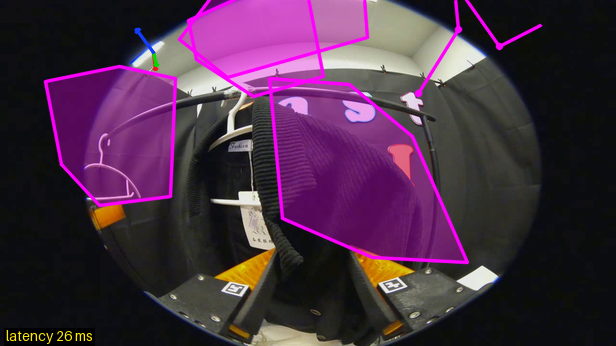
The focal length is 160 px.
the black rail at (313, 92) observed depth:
21.6 cm
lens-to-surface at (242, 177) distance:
19.0 cm
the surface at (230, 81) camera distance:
105.1 cm
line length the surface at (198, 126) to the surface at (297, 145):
132.2 cm
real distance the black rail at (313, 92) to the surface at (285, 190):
20.0 cm
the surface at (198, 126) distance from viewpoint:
96.1 cm
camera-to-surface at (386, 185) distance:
11.1 cm
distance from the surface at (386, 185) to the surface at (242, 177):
16.9 cm
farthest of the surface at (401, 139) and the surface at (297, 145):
the surface at (401, 139)
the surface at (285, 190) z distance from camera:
10.9 cm
